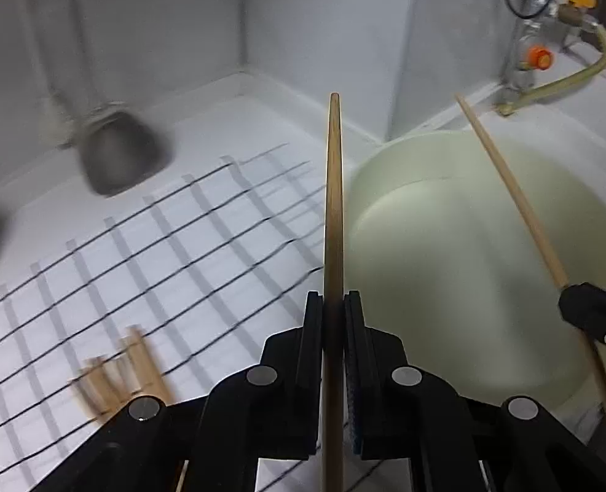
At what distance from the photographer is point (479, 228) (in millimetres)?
341

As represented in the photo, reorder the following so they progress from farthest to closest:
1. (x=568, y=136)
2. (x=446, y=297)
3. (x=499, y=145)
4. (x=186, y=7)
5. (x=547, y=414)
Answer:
(x=568, y=136) > (x=186, y=7) > (x=499, y=145) > (x=446, y=297) > (x=547, y=414)

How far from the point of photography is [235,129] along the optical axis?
47.4 centimetres

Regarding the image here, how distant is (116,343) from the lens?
0.289 meters

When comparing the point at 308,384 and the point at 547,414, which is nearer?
the point at 547,414

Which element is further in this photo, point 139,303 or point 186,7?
point 186,7

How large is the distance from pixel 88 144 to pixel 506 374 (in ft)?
1.461

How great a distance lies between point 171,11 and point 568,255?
533 mm

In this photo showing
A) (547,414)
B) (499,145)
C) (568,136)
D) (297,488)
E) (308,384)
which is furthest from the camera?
(568,136)

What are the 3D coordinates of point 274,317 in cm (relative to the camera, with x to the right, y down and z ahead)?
(-2.4, 5.9, 31.0)

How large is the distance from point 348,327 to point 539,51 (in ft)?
1.633

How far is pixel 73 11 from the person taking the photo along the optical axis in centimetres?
25.5

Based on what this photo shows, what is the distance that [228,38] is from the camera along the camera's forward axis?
0.460 m

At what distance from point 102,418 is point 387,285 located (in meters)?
0.259

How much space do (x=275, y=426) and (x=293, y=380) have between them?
0.045ft

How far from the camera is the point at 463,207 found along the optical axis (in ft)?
1.174

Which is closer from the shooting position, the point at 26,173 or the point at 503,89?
the point at 26,173

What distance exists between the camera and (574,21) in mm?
333

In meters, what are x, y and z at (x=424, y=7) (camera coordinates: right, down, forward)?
(0.109, -0.215, 0.278)

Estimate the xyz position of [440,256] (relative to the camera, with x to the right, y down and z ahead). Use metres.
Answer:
(0.122, 0.011, 0.321)

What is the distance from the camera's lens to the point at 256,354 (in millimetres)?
290

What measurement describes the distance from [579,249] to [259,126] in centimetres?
41.9

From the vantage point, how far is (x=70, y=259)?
12.59 inches
